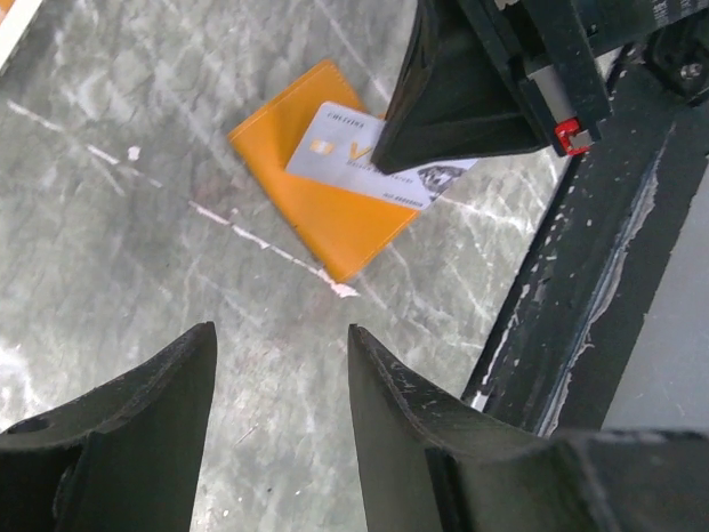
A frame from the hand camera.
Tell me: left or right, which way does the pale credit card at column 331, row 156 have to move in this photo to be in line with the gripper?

left

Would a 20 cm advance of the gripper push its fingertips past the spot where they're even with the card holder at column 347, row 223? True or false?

true

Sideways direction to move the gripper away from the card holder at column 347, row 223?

left

